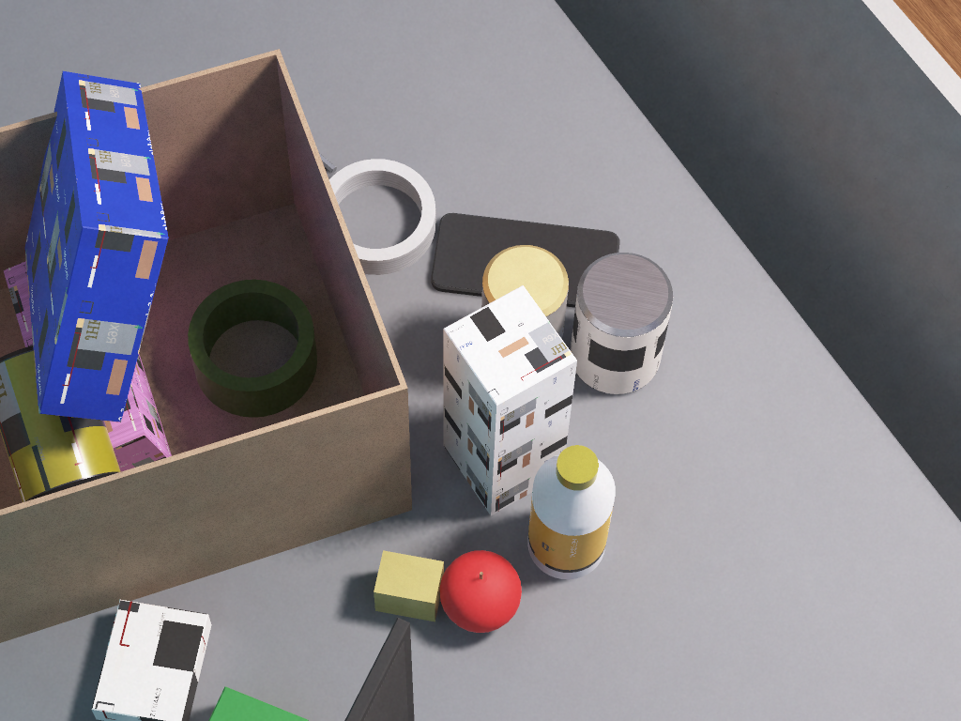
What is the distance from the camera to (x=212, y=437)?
5.440 ft

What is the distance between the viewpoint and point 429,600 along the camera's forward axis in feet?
5.116

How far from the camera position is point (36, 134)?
1546mm

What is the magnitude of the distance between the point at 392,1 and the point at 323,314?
32.2 cm

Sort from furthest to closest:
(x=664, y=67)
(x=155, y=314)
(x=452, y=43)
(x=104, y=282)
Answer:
(x=664, y=67) → (x=452, y=43) → (x=155, y=314) → (x=104, y=282)

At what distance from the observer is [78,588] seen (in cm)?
154.3

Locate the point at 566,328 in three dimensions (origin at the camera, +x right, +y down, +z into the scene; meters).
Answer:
(0.071, -0.027, 1.711)

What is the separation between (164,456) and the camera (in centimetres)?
161.5

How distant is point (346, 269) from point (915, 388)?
22.39 inches

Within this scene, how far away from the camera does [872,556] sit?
1.625 metres

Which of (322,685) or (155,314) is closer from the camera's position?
(322,685)

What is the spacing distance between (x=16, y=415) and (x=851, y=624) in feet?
2.130

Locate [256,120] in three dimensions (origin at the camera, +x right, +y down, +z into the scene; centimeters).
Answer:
(-17.5, -18.8, 163.0)

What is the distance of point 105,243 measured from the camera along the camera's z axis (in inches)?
54.32

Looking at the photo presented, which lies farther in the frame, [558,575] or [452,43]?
[452,43]

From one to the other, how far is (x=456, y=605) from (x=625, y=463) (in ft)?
0.647

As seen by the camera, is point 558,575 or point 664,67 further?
point 664,67

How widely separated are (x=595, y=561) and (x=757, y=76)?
47.4cm

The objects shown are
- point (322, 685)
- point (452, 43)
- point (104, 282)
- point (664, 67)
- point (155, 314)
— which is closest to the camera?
point (104, 282)

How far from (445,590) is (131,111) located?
16.67 inches

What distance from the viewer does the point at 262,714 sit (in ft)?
4.987

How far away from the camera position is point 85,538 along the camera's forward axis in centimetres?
147.1

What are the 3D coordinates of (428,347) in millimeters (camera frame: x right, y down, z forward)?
(-43, -10, 1701)
